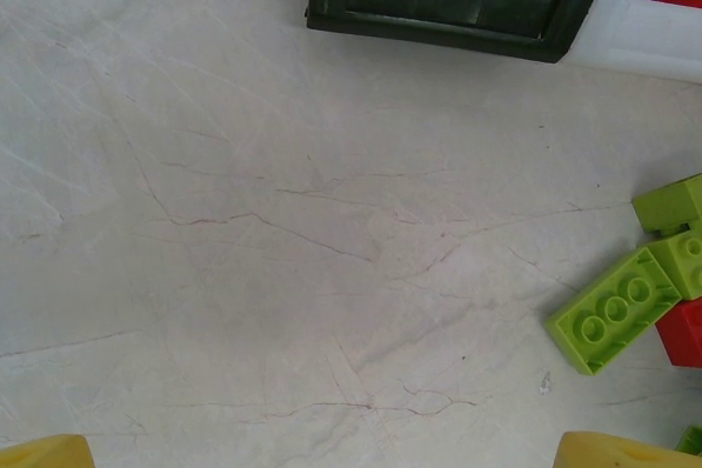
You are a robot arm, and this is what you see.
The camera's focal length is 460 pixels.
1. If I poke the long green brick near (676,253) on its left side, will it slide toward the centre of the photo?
no
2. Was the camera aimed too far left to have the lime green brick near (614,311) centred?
yes
